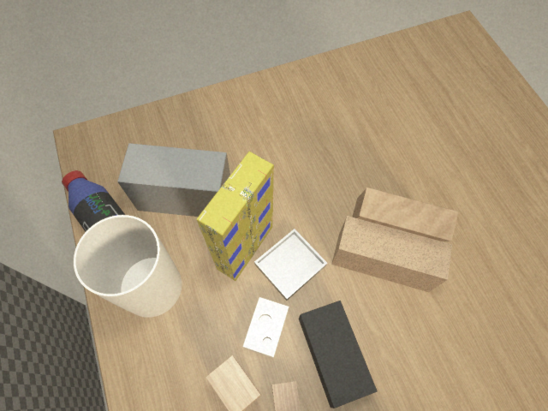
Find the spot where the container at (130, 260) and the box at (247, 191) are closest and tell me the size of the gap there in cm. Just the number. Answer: 4.4
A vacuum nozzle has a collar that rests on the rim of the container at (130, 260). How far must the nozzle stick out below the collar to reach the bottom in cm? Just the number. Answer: 13.1
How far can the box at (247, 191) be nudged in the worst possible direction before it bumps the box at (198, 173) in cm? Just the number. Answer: 3.1
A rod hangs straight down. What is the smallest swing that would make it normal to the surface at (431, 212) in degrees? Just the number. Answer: 19
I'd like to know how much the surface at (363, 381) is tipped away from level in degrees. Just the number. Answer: 0
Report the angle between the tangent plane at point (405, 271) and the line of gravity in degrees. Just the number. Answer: 1
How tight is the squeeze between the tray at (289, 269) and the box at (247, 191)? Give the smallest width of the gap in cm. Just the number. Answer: 0.9
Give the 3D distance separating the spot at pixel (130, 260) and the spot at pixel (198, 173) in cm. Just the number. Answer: 14.5
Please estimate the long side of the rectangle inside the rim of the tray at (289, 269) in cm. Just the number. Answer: 6.6
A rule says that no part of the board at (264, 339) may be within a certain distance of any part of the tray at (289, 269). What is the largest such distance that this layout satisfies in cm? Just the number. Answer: 0.9
